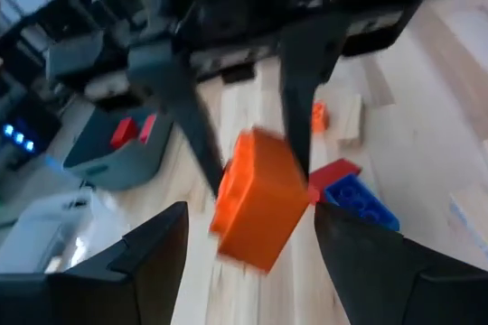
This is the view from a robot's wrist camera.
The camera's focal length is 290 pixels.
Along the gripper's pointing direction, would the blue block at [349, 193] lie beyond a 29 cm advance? no
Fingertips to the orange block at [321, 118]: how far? 28.3 cm
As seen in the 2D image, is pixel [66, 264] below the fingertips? yes
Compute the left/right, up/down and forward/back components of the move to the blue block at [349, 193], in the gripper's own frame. right 10.7 cm, down 6.4 cm, forward 15.3 cm
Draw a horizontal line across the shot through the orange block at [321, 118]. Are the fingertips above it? no
